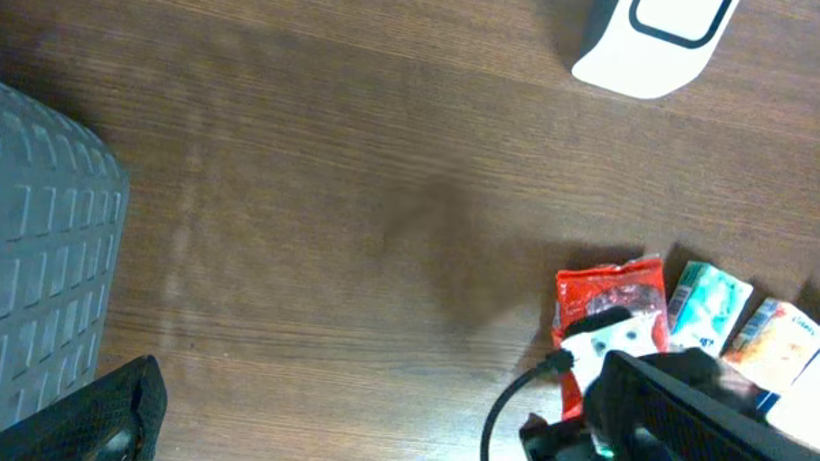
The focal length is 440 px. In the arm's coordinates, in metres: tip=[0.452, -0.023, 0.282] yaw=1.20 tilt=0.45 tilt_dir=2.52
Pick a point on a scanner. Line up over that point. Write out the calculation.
Scanner: at (656, 23)
Going straight down, the gripper lands at: (343, 254)
Error right in the image ≈ 0.234 m
Error up in the image ≈ 0.183 m
Image right, in the arm's axes = (cos(yaw), sin(yaw)) = (cos(1.20), sin(1.20)) = (0.362, 0.932)
Image up, in the arm's axes = (-sin(yaw), cos(yaw)) = (-0.932, 0.362)
Move = error right × image right + error up × image up = 0.234 × (0.362, 0.932) + 0.183 × (-0.932, 0.362) = (-0.086, 0.284) m
Target = tip + move = (0.452, -0.023) + (-0.086, 0.284) = (0.366, 0.261) m
Length of the move = √((-0.086)² + 0.284²) = 0.297 m
Already lined up (within 0.02 m)? 0.297 ≥ 0.02, so no
